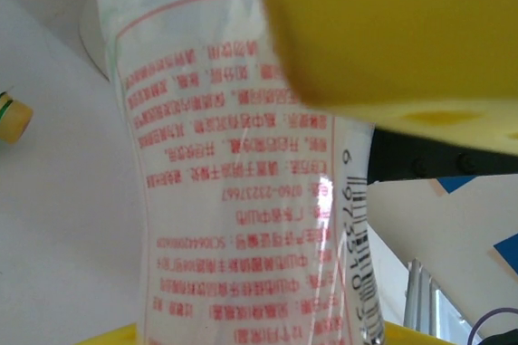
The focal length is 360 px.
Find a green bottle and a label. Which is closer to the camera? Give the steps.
Green bottle: at (2, 117), depth ~ 23.3 cm
Label: at (261, 326), depth ~ 5.5 cm
Comparison: 5.5 < 23.3
Closer to the camera: label
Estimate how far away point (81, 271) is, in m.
0.25
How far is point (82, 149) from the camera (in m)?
0.31
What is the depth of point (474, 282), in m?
0.67
